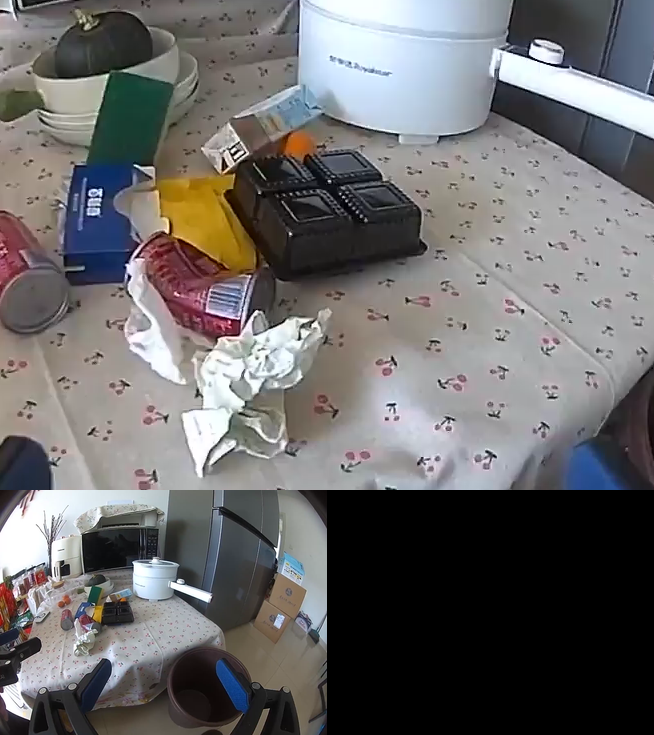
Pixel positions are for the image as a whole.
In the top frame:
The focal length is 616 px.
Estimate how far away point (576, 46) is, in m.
0.692
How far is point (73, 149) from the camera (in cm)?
56.4
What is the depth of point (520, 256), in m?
0.459
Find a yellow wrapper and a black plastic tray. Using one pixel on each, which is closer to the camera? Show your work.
Yellow wrapper: pixel (204, 221), depth ~ 44.8 cm
Black plastic tray: pixel (329, 211), depth ~ 39.9 cm
Comparison: 39.9 < 44.8
Answer: black plastic tray
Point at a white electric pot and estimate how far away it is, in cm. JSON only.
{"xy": [392, 41], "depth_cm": 54.0}
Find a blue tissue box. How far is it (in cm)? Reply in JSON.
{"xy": [99, 221], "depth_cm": 42.6}
